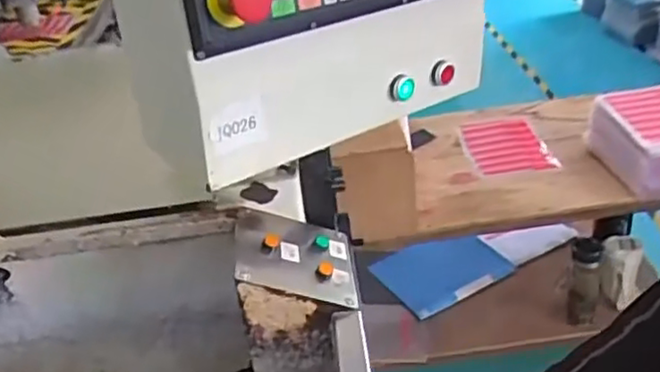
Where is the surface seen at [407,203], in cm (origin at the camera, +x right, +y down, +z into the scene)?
(15.7, 3.5, 138.3)

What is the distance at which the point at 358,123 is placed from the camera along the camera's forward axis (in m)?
0.764

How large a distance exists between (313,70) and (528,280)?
1.091 metres

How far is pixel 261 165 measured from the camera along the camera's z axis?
71.0 centimetres

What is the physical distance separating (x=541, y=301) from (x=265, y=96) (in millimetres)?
1097

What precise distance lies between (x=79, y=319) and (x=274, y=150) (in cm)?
33.4

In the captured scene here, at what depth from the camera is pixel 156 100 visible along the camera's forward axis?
0.704 m

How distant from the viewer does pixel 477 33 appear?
0.828 metres

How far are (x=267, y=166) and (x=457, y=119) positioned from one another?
102.8 centimetres

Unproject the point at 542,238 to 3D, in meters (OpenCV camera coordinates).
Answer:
(0.538, 0.133, 1.723)

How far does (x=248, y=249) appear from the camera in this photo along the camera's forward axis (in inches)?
30.13

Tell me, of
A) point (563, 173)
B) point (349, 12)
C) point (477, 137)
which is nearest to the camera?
point (349, 12)

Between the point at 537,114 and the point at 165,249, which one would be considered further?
the point at 537,114

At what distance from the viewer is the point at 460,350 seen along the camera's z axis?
1535mm

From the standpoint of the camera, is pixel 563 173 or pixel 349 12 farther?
pixel 563 173

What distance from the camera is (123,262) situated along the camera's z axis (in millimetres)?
763

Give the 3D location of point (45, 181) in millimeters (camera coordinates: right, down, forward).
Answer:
(-596, -8, 1422)

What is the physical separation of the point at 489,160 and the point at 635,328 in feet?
4.147

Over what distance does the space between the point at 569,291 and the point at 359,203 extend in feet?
1.733

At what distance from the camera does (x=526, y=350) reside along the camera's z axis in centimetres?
153.5

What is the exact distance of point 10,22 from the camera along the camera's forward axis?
1941 millimetres

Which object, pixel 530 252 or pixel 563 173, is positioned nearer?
pixel 563 173

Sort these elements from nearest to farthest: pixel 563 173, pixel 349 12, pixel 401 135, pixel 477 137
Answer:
pixel 349 12
pixel 401 135
pixel 563 173
pixel 477 137
